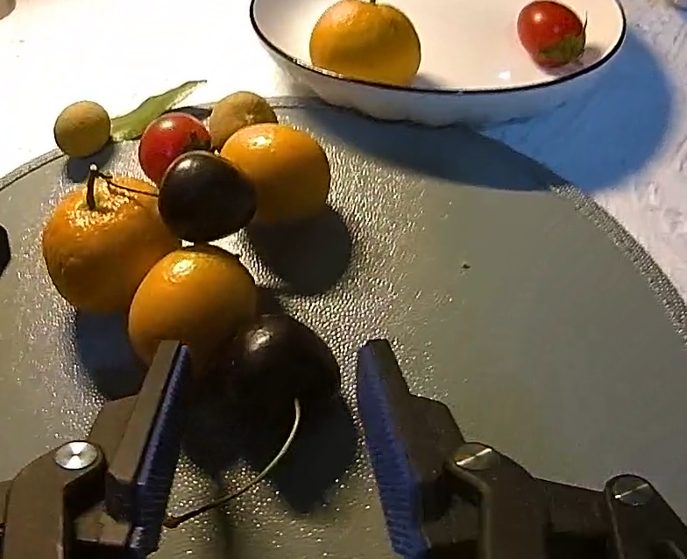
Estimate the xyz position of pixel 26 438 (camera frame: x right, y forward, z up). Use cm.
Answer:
(-9.1, 13.5, -5.0)

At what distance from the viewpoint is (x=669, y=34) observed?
0.788ft

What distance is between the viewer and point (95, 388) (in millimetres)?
145

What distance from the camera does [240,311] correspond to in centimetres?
13.3

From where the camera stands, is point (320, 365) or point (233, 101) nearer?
point (320, 365)

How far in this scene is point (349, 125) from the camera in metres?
0.21

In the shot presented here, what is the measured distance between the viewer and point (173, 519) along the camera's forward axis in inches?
4.81

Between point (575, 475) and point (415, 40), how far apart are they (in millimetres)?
157

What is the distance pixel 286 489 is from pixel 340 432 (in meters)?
0.02

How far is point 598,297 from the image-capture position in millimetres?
152

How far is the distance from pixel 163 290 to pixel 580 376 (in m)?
0.11

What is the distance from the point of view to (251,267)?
0.17 meters

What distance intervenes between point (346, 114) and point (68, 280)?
4.95 inches

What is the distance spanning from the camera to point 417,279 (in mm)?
162

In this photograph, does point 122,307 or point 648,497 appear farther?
point 122,307

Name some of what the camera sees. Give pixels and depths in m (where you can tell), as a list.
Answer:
- dark cherry [280, 363]: 0.123 m
- red tomato [175, 144]
- round grey mat [543, 324]: 0.149 m
- white bowl [456, 96]: 0.170 m

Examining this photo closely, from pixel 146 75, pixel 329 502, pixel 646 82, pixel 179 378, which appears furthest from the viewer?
pixel 146 75

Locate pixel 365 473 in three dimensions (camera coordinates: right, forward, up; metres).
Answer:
(0.006, 0.129, -0.048)
